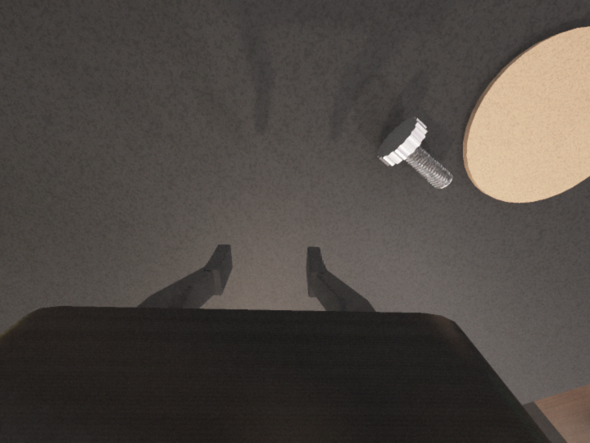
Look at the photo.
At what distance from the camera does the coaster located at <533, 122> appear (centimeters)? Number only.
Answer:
14.0
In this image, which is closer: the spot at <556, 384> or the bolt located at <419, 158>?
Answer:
bolt located at <419, 158>
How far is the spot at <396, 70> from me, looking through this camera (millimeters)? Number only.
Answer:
134
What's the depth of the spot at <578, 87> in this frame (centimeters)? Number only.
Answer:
13.2
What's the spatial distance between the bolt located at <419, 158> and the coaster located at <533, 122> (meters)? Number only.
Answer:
0.077
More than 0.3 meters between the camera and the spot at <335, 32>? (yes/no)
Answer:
No.
